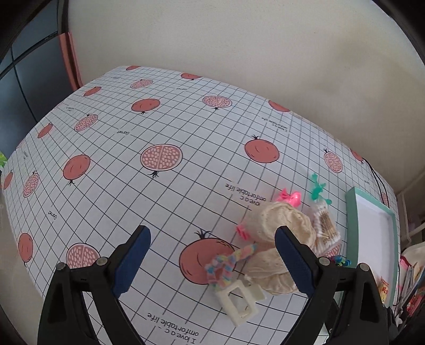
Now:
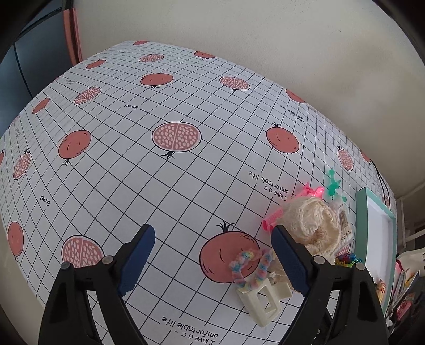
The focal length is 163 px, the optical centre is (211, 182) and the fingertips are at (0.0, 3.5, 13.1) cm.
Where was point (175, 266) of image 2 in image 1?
[158, 268]
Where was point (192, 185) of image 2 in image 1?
[173, 198]
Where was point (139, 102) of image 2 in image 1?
[130, 128]
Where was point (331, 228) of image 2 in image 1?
[303, 230]
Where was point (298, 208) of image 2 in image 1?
[260, 213]
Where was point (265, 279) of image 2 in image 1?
[236, 280]
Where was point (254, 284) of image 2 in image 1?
[222, 284]
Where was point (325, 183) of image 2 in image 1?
[307, 188]
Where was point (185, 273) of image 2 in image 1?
[166, 274]
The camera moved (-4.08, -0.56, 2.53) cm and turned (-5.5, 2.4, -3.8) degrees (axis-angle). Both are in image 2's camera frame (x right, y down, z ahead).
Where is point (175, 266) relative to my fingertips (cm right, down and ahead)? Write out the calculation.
Match in image 1: (158, 268)
Lens distortion: too large to triangulate
Estimated depth ≈ 15.6 cm
Right of the camera ≈ -3.9 cm
Down from the camera ≈ 9.0 cm
Offset = (right, down, depth) - fingertips = (-3.9, 9.0, 15.6) - (0.0, 3.5, 13.1) = (-3.9, 5.5, 2.5) cm
If I closed now, would that point be between the fingertips? no
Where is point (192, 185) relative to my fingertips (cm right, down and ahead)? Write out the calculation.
Match in image 1: (173, 198)
Lens distortion: small
With the camera's turn undone = (173, 198) rotated by (5.5, -2.4, 3.8) degrees = (165, 180)
Disparity in x = 165 - 192 = -27 px
Pixels from centre = 165 - 211 = -46 px
Depth = (focal length × move right - pixels from centre × move ahead) / disparity = (163 × (-4.08) - (-46) × 2.53) / (-27) = (-665.04 - (-116.38)) / (-27) = -548.66 / (-27) = 20.3 cm
Right of the camera ≈ -2.5 cm
Down from the camera ≈ 0.3 cm
Offset = (right, down, depth) - fingertips = (-2.5, 0.3, 20.3) - (0.0, 3.5, 13.1) = (-2.5, -3.2, 7.2) cm
If I closed now, would that point be between the fingertips? no
